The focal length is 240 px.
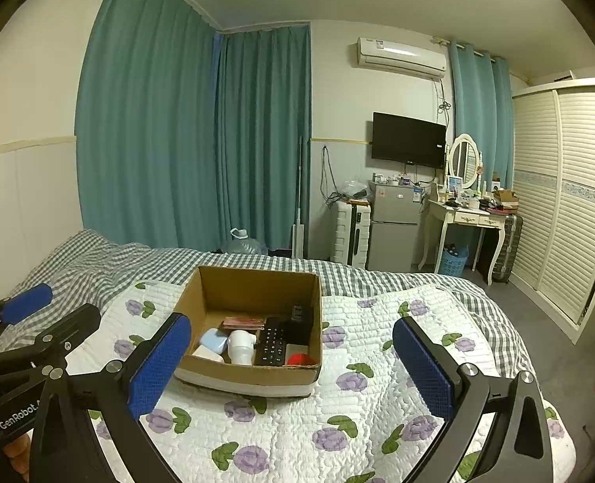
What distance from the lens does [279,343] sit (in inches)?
13.36

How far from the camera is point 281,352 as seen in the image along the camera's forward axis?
0.325 meters

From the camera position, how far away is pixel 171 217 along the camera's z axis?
136.5 cm

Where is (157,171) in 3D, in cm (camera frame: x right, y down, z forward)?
(-79.0, -40.0, 116.6)

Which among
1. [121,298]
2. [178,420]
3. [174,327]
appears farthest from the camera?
[121,298]

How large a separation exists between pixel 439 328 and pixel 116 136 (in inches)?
52.79

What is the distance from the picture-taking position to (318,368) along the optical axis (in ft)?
0.770

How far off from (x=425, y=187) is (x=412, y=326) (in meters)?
2.039

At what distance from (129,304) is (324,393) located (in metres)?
0.391

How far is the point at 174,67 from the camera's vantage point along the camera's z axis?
1092 mm

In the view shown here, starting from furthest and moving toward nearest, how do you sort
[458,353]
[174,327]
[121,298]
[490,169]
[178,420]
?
1. [490,169]
2. [121,298]
3. [458,353]
4. [178,420]
5. [174,327]

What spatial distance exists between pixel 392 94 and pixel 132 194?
78.39 inches

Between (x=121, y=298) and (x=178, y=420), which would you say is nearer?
(x=178, y=420)

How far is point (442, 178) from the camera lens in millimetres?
1733

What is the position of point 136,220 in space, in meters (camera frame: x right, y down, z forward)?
(-0.839, -0.114, 1.058)

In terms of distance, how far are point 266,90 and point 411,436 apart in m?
2.179

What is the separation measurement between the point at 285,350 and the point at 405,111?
201.8 cm

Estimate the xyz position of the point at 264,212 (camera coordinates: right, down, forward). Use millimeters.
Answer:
(-277, -248, 2043)

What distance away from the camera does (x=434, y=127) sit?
5.249 feet

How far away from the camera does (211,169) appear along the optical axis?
1.871 m

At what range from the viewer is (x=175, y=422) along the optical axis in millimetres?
210

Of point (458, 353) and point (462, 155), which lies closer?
point (458, 353)
